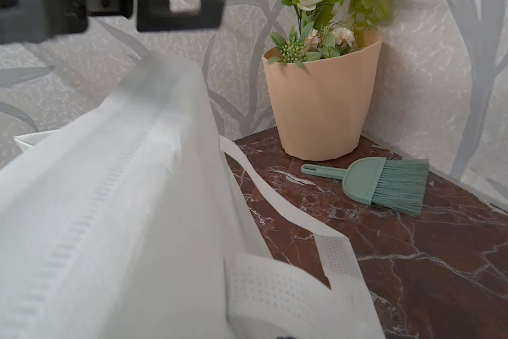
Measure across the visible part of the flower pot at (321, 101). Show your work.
Actual size ≈ 17.4 cm
Edge pixels: (272, 109), (373, 90)
Size in pixels = √((373 − 272)² + (109 − 90)²) = 103 px
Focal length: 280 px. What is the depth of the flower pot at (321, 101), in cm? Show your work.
Depth = focal length × actual size ÷ size in pixels = 280 × 17.4 ÷ 103 = 47.3 cm
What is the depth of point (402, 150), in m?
0.537
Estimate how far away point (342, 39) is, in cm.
45.7
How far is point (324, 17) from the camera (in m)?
0.470
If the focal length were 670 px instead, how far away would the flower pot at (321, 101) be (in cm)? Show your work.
Depth = focal length × actual size ÷ size in pixels = 670 × 17.4 ÷ 103 = 113.2 cm
